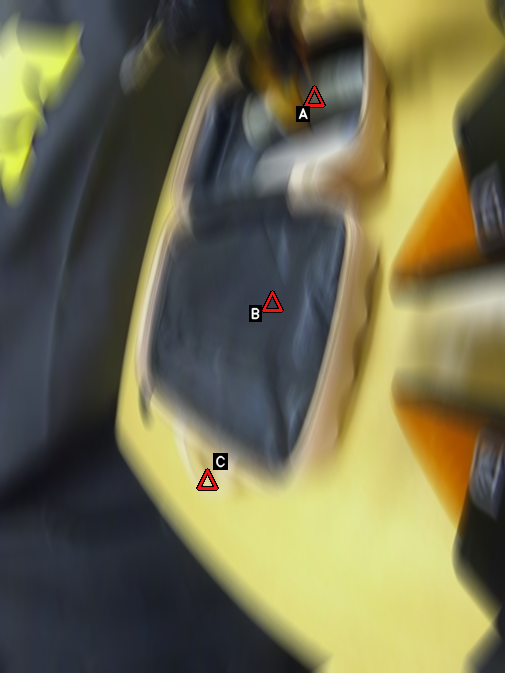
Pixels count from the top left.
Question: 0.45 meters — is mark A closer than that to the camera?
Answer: Yep.

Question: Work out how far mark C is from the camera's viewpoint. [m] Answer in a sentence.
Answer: Seen from the camera, mark C lies at a depth of 0.277 meters.

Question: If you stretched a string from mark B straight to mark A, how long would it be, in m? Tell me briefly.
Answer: From mark B to mark A it is 0.227 meters.

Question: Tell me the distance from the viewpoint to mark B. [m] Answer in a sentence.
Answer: From the look of it, mark B is 0.241 meters from the camera.

